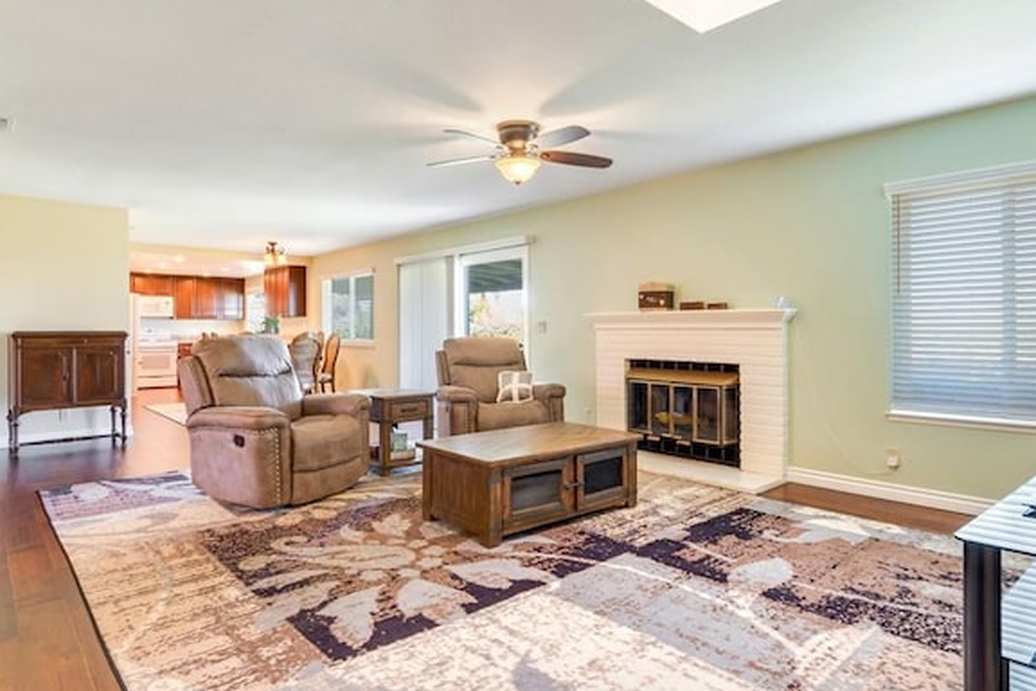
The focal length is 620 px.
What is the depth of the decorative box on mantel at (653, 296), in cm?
514.8
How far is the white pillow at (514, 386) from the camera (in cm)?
510.2
